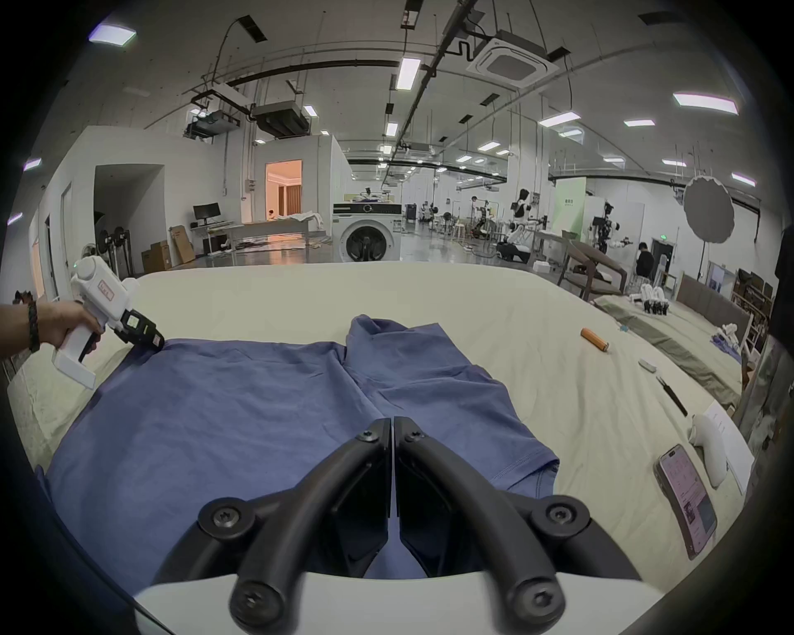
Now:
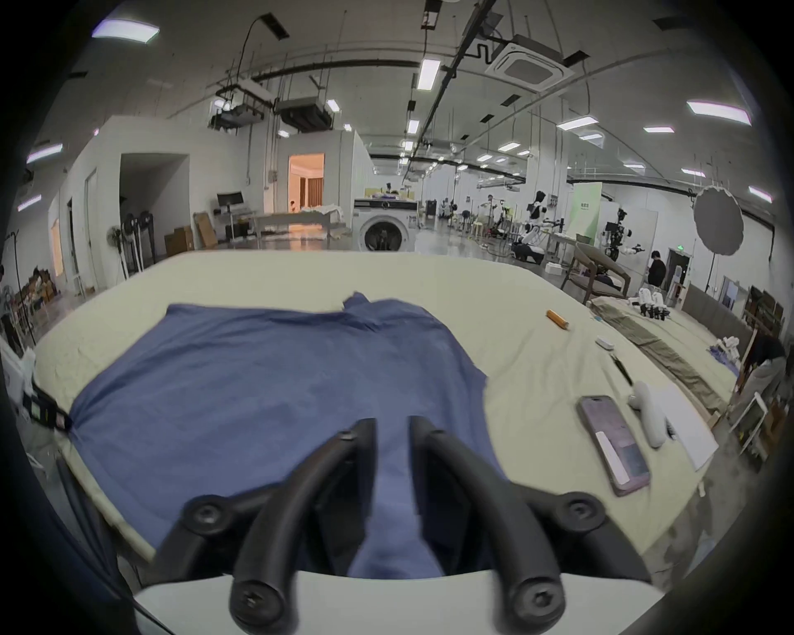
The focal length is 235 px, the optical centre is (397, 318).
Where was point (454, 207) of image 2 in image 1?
[435, 210]
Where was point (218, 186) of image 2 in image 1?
[194, 197]
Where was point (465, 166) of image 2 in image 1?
[444, 168]
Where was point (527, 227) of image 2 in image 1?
[512, 226]
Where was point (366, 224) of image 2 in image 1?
[347, 230]
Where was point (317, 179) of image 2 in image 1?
[295, 187]
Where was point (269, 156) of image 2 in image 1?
[246, 165]
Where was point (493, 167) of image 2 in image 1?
[472, 168]
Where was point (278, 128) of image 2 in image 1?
[254, 135]
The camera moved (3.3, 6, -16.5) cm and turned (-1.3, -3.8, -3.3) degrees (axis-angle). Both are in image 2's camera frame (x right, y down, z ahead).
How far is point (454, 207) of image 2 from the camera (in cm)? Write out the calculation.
Match in image 1: (435, 210)
Lens distortion: too large to triangulate
Depth ≈ 713.6 cm
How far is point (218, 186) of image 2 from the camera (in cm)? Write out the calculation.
Match in image 1: (194, 197)
Lens distortion: too large to triangulate
Depth ≈ 422.3 cm
